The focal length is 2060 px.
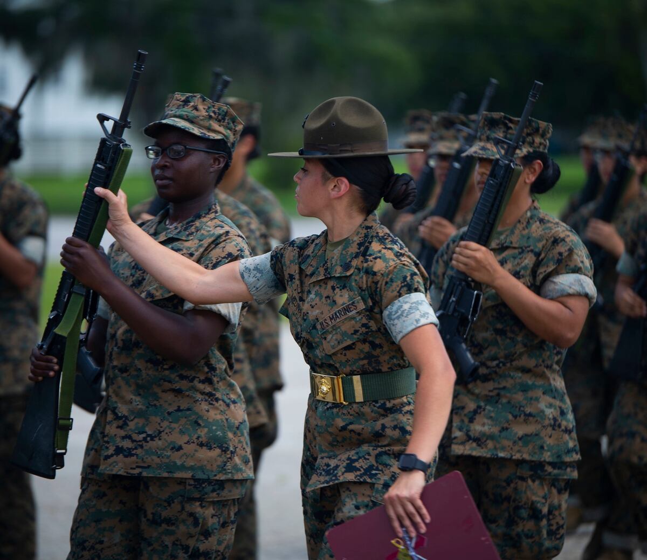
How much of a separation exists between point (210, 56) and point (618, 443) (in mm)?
50764

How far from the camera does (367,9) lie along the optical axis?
7375 cm

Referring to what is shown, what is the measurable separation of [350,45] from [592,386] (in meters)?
55.2

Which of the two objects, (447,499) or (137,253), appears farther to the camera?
(137,253)

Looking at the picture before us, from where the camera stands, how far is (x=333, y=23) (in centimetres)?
6862

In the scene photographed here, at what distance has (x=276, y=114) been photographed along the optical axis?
63156 mm

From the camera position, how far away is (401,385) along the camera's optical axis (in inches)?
265

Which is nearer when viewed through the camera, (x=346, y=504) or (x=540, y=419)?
(x=346, y=504)

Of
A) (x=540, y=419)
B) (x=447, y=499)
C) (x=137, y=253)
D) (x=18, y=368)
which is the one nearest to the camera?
(x=447, y=499)

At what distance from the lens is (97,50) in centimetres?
5969

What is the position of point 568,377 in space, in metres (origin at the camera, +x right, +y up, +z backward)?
(1.58, -0.63, -13.34)

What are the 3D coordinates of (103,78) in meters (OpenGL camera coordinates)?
(-6.39, 5.86, -59.91)

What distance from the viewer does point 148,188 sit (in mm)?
76062

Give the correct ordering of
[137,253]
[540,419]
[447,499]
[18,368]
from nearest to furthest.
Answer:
1. [447,499]
2. [137,253]
3. [540,419]
4. [18,368]

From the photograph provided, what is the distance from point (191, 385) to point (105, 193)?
786 millimetres

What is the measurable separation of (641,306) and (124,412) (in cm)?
451

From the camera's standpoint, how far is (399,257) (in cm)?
664

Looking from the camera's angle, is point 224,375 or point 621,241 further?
point 621,241

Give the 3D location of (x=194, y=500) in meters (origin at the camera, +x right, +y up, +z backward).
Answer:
(-0.46, -0.79, -7.36)

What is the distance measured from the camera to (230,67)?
61281 mm

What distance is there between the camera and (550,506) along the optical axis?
848 cm

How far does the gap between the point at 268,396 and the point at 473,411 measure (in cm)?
372

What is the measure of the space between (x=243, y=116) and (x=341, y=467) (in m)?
6.82
